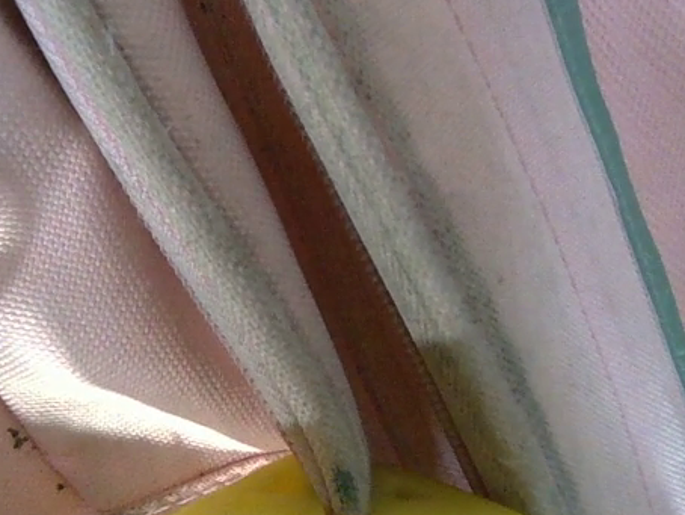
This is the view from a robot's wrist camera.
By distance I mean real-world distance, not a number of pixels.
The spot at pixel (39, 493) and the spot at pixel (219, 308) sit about 5.1 cm from each other.
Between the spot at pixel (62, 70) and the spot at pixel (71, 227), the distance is 2.1 cm.
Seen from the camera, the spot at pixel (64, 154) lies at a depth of 7.4 cm.
